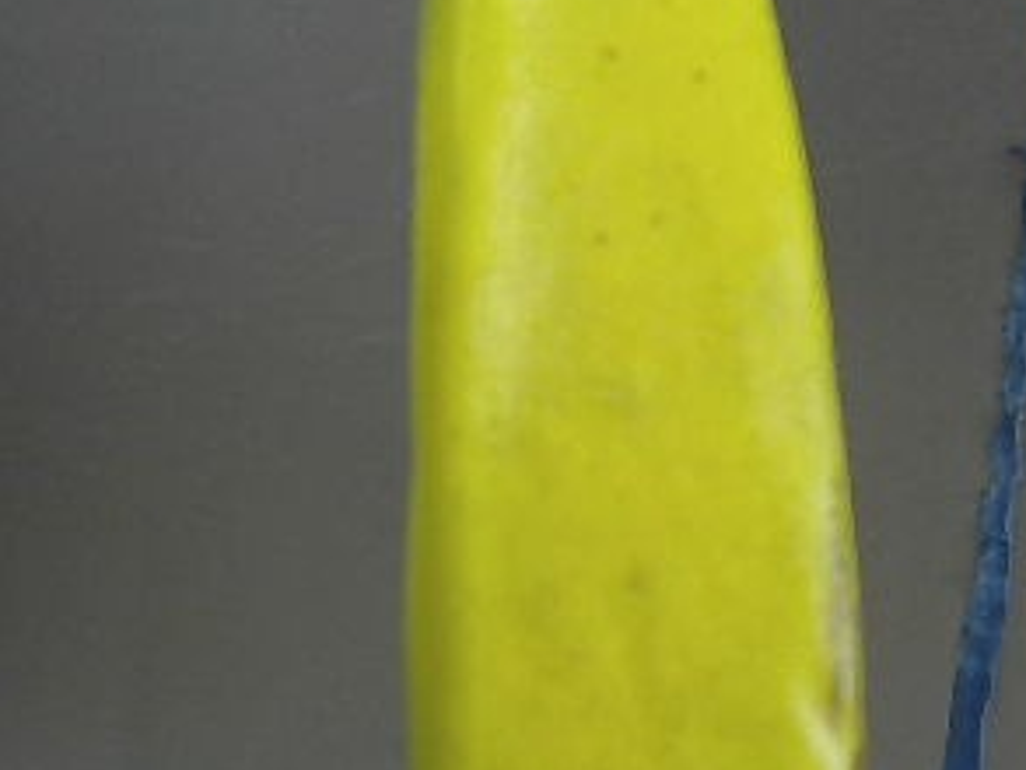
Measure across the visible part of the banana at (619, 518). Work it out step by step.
True span ≈ 2.9 cm
Endpoints: (412, 523), (850, 514)
Span in pixels = √((850 − 412)² + (523 − 514)²) = 438 px
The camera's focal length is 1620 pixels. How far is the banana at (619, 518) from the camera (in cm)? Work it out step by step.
Distance = focal length × true span / span in pixels = 1620 × 2.9 / 438 = 10.7 cm
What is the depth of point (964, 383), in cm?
39.1
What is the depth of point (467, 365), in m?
0.11
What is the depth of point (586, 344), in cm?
10.4
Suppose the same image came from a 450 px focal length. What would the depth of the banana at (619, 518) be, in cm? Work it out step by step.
Distance = focal length × true span / span in pixels = 450 × 2.9 / 438 = 3.0 cm
